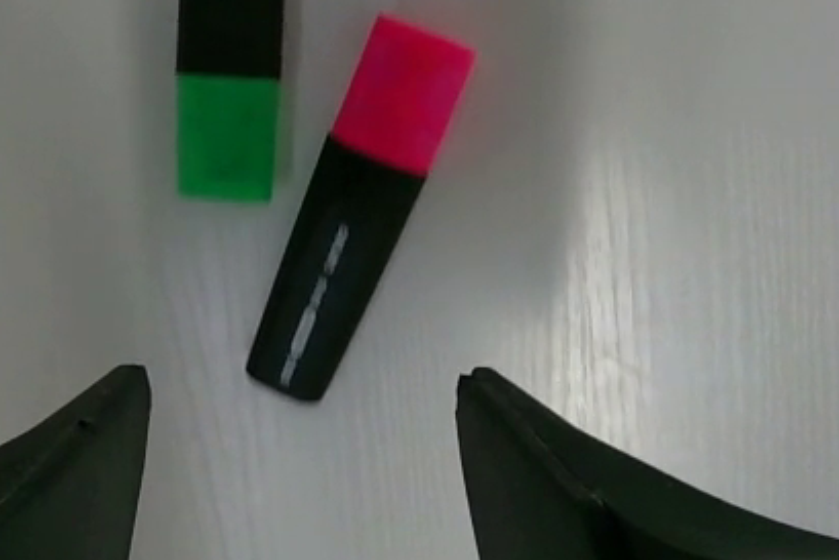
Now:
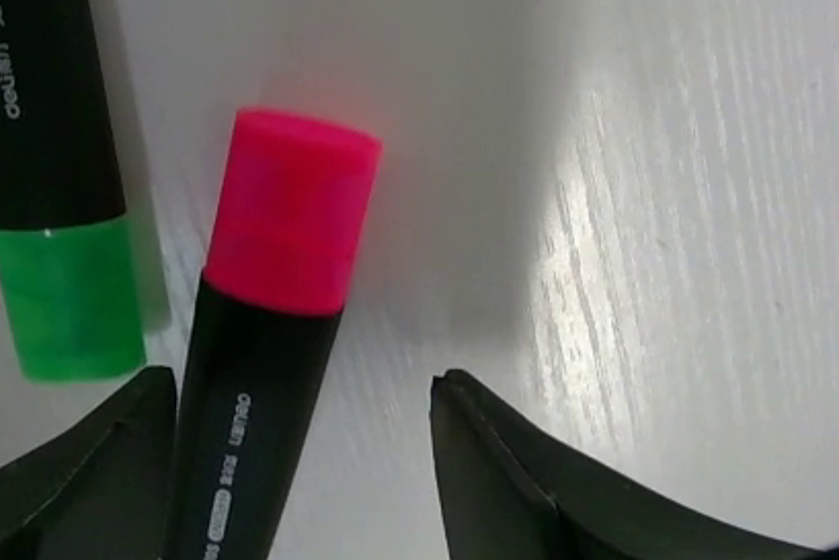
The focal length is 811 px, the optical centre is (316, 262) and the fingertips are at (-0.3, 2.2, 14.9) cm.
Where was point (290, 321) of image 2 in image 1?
[388, 173]
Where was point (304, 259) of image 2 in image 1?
[407, 127]
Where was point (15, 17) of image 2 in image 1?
out of view
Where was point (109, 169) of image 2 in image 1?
[275, 45]
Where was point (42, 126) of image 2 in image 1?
[236, 4]
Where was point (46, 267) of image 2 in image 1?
[213, 108]
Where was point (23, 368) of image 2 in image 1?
[179, 185]
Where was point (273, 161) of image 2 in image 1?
[397, 52]
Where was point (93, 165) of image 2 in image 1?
[264, 40]
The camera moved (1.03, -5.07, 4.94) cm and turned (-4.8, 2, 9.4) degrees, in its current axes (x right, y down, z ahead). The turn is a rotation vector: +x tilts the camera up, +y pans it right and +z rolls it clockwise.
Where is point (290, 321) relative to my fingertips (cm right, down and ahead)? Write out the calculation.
Same point in image 1: (388, 173)
Lens distortion: small
Without the rotation = (388, 173) rotated by (4.8, -2, -9.4) degrees = (339, 96)
Disparity in y = 96 − 321 = -225 px
Pixels from centre = 96 − 262 = -166 px
Depth = (focal length × move down − pixels from centre × move ahead) / disparity = (811 × (-5.07) − (-166) × 4.94) / (-225) = (-4111.77 − (-820.04)) / (-225) = -3291.73 / (-225) = 14.6 cm
Right of the camera = (x − centre x) × depth / focal length = (290 − 316) × 14.6 / 811 = -0.5 cm
Down from the camera = (y − centre y) × depth / focal length = (321 − 262) × 14.6 / 811 = 1.1 cm
Offset = (right, down, depth) − fingertips = (-0.5, 1.1, 14.6) − (-0.3, 2.2, 14.9) = (-0.2, -1.1, -0.3) cm
Would the fingertips close on that exact spot? maybe
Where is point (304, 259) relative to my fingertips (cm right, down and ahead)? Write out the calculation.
Same point in image 1: (407, 127)
Lens distortion: small
Without the rotation = (407, 127) rotated by (4.8, -2, -9.4) degrees = (351, 46)
Disparity in y = 46 − 259 = -213 px
Pixels from centre = 46 − 262 = -216 px
Depth = (focal length × move down − pixels from centre × move ahead) / disparity = (811 × (-5.07) − (-216) × 4.94) / (-213) = (-4111.77 − (-1067.04)) / (-213) = -3044.73 / (-213) = 14.3 cm
Right of the camera = (x − centre x) × depth / focal length = (304 − 316) × 14.3 / 811 = -0.2 cm
Down from the camera = (y − centre y) × depth / focal length = (259 − 262) × 14.3 / 811 = -0.1 cm
Offset = (right, down, depth) − fingertips = (-0.2, -0.1, 14.3) − (-0.3, 2.2, 14.9) = (0.1, -2.3, -0.6) cm
Would the fingertips close on that exact spot? no
